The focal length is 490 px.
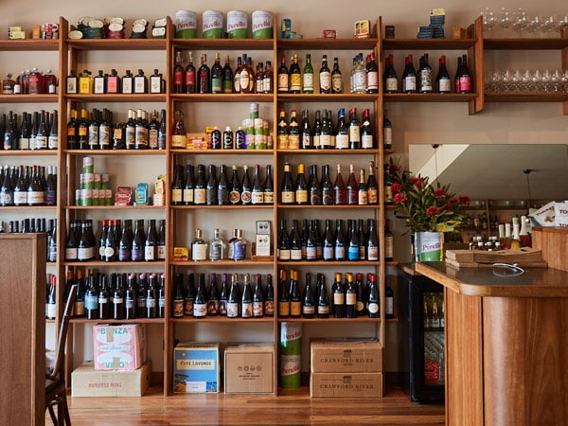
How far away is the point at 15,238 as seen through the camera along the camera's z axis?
174 centimetres

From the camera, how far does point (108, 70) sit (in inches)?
151

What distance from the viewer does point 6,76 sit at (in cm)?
382

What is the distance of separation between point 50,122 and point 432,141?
2955 millimetres

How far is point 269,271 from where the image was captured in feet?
12.4

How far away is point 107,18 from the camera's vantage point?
382cm

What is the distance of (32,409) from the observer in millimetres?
1731

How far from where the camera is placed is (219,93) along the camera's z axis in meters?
3.58

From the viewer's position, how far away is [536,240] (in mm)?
2109

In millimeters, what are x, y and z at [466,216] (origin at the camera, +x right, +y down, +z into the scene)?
(1403, 26, 3740)

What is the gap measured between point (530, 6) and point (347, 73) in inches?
61.0

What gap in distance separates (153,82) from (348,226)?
181cm

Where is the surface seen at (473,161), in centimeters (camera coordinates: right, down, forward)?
(148, -40, 378)

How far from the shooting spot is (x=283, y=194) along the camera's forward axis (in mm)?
3607

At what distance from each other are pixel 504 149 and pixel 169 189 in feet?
8.48

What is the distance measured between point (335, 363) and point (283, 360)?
396 mm

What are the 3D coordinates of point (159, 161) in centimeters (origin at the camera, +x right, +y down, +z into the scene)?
(-97, -40, 380)

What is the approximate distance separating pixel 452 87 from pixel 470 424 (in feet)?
8.67
